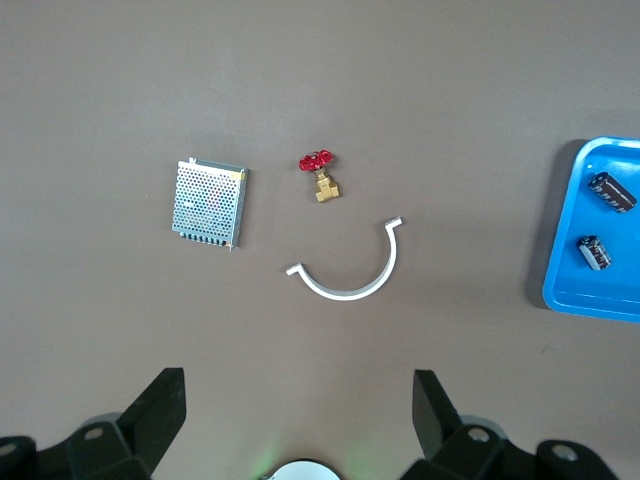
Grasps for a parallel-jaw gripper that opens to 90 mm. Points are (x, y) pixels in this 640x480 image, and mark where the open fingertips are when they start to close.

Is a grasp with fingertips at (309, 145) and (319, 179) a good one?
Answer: Yes

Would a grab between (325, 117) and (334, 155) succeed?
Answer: No

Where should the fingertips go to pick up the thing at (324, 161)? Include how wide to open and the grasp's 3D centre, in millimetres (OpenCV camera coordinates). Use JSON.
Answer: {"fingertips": [[311, 147], [321, 175]], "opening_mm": 44, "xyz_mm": [-10, -126, 591]}

